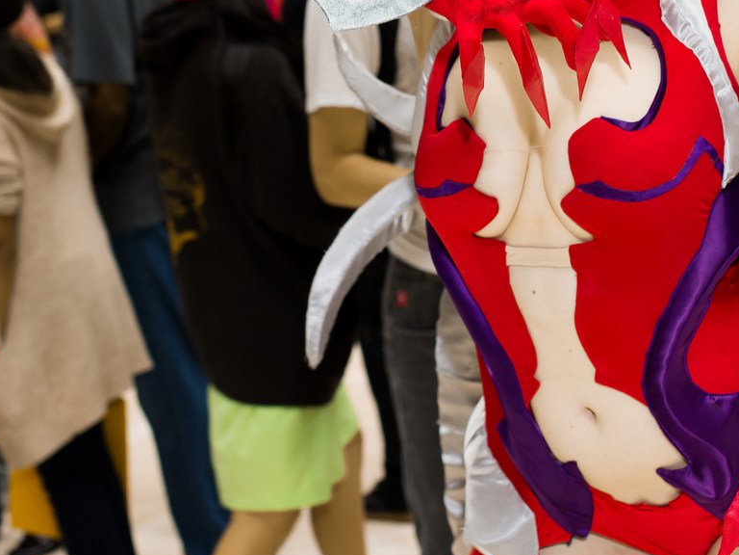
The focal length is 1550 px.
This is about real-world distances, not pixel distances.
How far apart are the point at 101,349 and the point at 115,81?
2.13ft

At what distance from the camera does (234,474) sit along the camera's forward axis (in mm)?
2896

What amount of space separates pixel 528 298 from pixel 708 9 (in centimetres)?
34

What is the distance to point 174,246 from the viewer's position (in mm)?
3038

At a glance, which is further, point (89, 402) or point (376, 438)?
point (376, 438)

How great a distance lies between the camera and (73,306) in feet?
10.8

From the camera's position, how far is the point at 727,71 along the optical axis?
1492 mm

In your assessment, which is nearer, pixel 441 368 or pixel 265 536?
pixel 441 368

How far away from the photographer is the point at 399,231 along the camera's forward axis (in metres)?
1.78

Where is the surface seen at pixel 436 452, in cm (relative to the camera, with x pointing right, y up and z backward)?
(12, -31, -281)

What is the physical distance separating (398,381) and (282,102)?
55 cm

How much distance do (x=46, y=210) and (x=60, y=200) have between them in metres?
0.04

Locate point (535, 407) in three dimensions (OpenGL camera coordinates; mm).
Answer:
(172, -133, -1618)

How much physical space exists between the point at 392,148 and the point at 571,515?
4.25 feet

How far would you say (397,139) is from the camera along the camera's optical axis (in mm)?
2712

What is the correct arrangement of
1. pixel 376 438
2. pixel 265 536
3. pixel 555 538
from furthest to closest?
pixel 376 438 > pixel 265 536 > pixel 555 538

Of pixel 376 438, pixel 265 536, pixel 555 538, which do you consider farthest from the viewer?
pixel 376 438

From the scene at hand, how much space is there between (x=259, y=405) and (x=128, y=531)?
2.26 ft

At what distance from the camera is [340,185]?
2626 mm

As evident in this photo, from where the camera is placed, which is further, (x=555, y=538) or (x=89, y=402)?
(x=89, y=402)

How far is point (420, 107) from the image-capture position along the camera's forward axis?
1.64m

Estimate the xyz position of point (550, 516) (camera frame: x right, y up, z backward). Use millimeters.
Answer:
(191, -250, -1651)

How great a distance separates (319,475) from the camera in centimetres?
292
